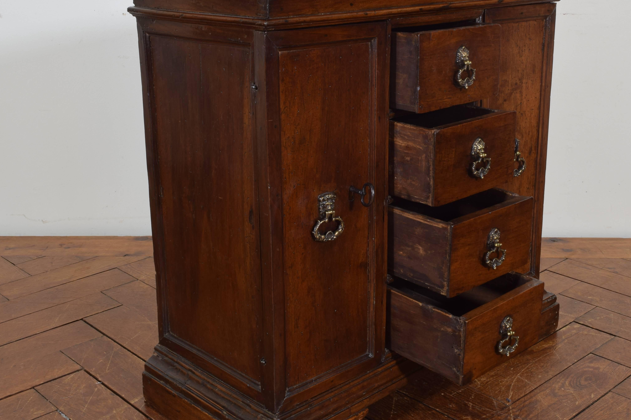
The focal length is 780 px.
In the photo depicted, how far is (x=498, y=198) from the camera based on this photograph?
5.00ft

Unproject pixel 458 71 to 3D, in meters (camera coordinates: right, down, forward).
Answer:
(0.24, -0.23, 1.30)

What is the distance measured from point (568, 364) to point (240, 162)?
0.89m

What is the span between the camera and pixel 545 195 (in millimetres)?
2431

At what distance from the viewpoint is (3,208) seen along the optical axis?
8.04 ft

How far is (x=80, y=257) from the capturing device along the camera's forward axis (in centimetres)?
228

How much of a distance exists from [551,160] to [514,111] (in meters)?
0.94

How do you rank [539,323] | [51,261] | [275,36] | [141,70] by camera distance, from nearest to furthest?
[275,36]
[141,70]
[539,323]
[51,261]

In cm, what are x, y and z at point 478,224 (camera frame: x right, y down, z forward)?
(28, 3, 133)

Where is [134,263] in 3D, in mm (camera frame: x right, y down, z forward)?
(-508, 150, 2238)

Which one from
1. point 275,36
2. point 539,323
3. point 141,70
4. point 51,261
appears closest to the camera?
point 275,36

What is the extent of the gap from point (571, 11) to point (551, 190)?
54 centimetres

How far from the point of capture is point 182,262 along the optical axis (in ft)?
4.64

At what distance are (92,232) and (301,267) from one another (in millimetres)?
1393

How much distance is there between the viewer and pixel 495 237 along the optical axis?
1.36 metres

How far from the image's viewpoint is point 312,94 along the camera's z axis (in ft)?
3.82

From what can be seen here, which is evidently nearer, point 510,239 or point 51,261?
point 510,239

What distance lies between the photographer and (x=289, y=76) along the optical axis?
1.13m

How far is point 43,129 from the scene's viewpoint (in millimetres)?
2362

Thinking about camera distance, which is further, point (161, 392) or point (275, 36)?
point (161, 392)

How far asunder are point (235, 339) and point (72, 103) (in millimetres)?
1267

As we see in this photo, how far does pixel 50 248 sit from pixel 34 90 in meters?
0.47
